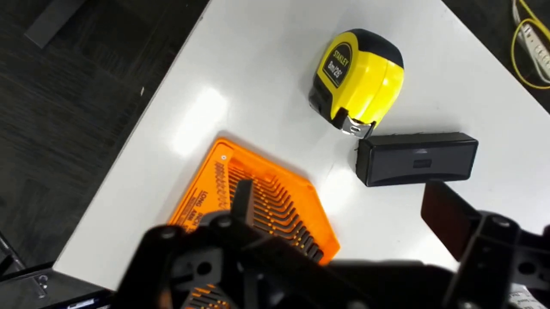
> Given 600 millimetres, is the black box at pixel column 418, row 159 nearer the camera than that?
Yes.
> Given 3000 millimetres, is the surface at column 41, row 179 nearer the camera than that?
Yes.
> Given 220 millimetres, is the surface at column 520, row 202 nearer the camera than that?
No.
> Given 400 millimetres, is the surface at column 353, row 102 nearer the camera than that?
Yes.
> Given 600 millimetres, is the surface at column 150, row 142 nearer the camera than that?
Yes.
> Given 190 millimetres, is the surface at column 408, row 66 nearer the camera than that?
No.
